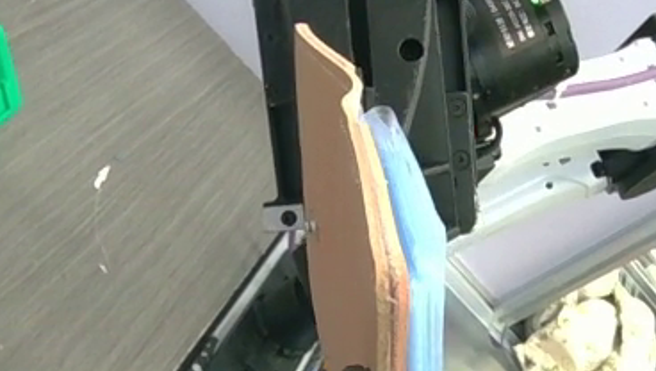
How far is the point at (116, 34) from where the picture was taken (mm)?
Maybe 795 mm.
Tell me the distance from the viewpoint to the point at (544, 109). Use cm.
Roughly 44.9 cm.
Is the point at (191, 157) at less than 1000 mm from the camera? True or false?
true
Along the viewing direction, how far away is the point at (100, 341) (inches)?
Somewhere near 23.5 in.
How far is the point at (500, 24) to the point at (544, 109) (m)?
Looks like 0.126 m.
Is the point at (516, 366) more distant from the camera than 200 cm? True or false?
false
